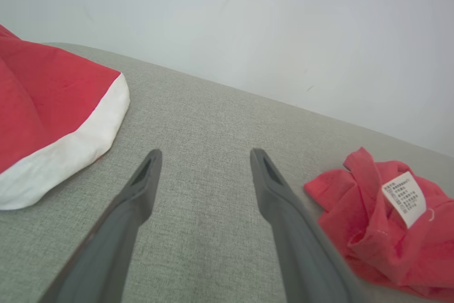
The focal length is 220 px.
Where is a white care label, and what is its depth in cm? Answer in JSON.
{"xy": [403, 192], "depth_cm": 15.9}
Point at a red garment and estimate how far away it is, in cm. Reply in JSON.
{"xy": [429, 260], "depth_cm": 14.9}
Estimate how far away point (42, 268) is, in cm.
13.4
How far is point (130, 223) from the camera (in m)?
0.074
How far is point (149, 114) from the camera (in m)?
0.270
